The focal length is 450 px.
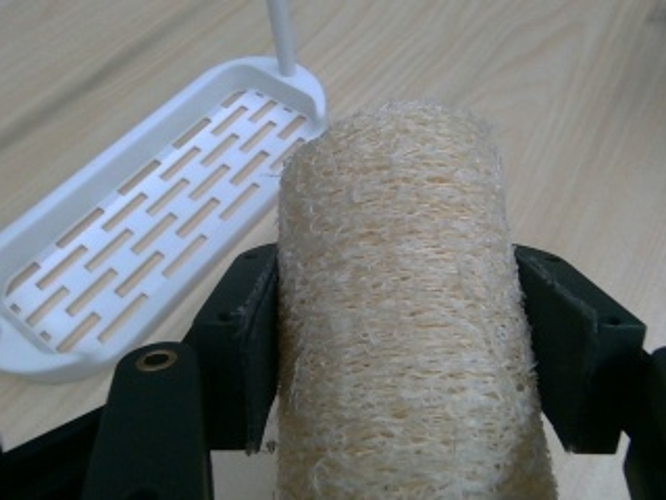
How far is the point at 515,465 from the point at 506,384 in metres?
0.010

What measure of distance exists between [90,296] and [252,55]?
0.146m

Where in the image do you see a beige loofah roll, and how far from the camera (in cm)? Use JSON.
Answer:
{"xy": [398, 303], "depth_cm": 6.0}

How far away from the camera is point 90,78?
23.6 centimetres

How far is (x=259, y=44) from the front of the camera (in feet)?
0.803

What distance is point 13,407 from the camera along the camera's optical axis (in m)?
0.158

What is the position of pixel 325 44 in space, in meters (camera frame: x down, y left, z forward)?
(-0.110, 0.004, 0.243)

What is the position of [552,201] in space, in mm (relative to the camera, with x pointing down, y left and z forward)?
(-21, -95, 191)

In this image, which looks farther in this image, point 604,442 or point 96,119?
point 96,119

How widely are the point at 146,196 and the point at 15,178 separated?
0.063 metres

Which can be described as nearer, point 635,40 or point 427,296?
point 427,296

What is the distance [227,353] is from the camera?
68 millimetres

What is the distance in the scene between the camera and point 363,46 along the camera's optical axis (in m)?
0.241

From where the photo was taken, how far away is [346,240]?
2.56 inches

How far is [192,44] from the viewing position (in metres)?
0.246

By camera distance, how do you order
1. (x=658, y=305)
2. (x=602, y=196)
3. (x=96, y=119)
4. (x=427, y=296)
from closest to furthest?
(x=427, y=296) → (x=658, y=305) → (x=602, y=196) → (x=96, y=119)

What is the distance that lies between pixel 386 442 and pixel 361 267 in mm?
23

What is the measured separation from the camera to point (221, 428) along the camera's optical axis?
72 mm
